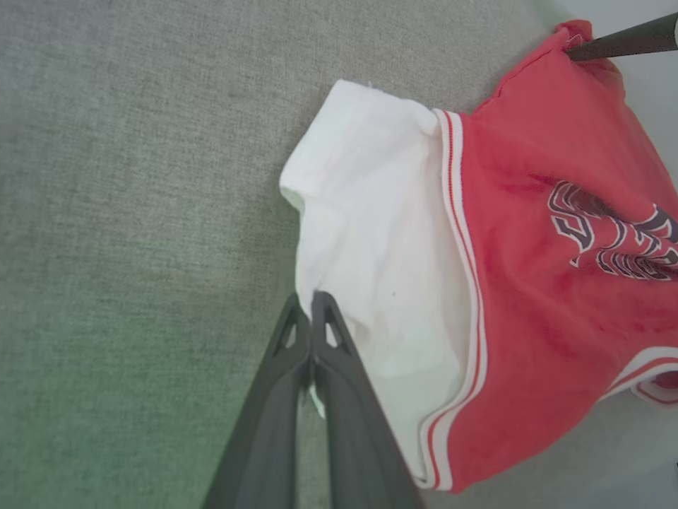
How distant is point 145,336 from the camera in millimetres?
103

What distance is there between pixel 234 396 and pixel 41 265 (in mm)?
71

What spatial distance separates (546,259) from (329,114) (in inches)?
5.65

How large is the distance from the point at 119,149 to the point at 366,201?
0.304 feet

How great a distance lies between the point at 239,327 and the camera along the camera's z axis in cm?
11.8

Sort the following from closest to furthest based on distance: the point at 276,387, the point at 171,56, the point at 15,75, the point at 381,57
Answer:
1. the point at 276,387
2. the point at 15,75
3. the point at 171,56
4. the point at 381,57

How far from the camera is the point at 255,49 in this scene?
0.14m

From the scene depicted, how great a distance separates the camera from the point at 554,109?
0.24 meters

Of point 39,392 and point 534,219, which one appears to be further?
point 534,219

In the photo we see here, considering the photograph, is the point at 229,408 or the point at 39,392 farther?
the point at 229,408

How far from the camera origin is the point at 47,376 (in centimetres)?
8.9

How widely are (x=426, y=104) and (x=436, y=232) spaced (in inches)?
2.78

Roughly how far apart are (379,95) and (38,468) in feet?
0.60

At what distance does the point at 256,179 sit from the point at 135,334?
0.222 ft

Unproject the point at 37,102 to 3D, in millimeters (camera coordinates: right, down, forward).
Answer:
(-92, -47, 98)

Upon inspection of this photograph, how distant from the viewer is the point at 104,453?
0.309ft

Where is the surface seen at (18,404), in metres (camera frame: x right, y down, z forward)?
(-0.089, 0.041, 0.085)

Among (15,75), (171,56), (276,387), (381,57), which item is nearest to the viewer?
(276,387)

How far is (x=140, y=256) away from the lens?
105 millimetres

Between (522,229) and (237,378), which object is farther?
(522,229)

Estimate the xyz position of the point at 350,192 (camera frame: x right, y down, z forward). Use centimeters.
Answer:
(0.5, -2.5, 14.4)

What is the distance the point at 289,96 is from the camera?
14.4 cm

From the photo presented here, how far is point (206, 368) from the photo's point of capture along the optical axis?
0.364 ft
